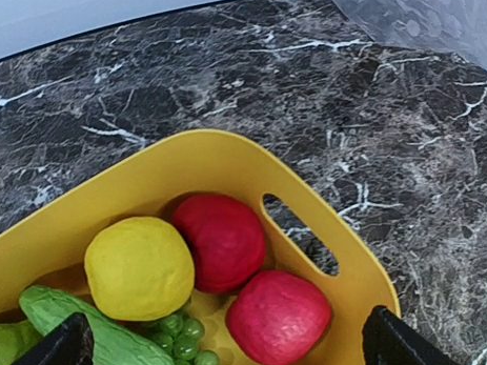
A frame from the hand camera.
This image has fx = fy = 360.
Operator: Is the gripper currently to the right of the red balls, so that it must move left? Yes or no?
Robot: no
Operator: How far apart are the jaw tips and the yellow lemon?
Robot: The fingertips are 5.2in from the yellow lemon.
Operator: is the gripper right of the green cucumber
Yes or no?
Robot: yes
Operator: what depth is the green cucumber at
Robot: 7.8in from the camera.
Operator: distance from camera to the red balls?
Robot: Roughly 8.7in from the viewpoint.
